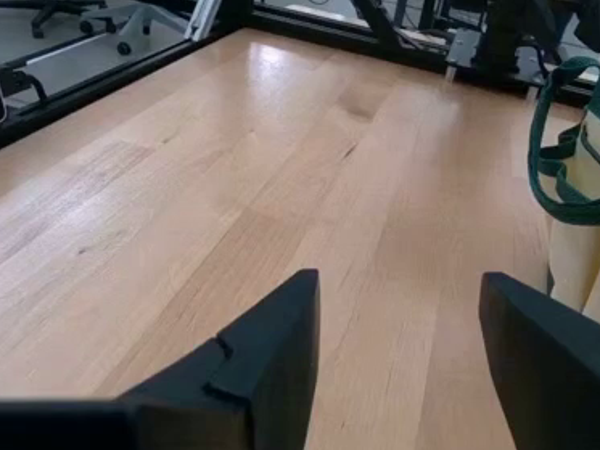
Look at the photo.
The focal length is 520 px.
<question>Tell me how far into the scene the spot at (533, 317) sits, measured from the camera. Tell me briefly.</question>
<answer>8.0 cm from the camera.</answer>
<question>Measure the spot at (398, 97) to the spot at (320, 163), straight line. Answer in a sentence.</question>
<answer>They're about 19.6 cm apart.</answer>
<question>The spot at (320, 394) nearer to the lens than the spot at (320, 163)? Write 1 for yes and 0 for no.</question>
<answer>1</answer>
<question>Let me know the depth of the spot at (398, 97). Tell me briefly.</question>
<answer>Roughly 57.9 cm from the viewpoint.</answer>
